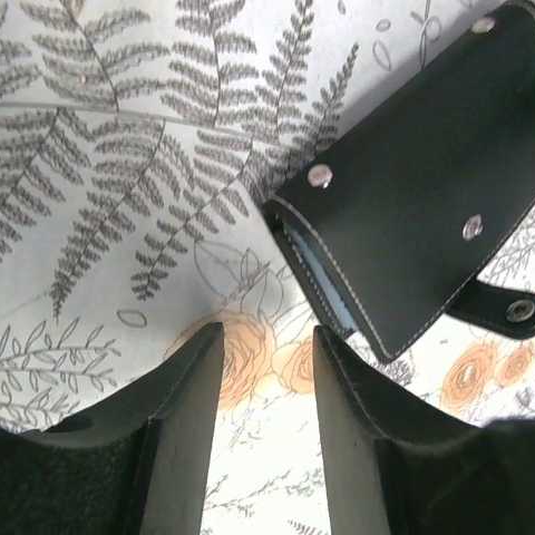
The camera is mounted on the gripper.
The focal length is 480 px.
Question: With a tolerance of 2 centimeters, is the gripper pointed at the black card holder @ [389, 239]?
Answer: no

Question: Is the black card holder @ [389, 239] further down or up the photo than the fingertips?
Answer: up

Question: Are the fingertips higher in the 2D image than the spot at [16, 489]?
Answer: yes

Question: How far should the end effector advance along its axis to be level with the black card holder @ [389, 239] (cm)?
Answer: 2.0

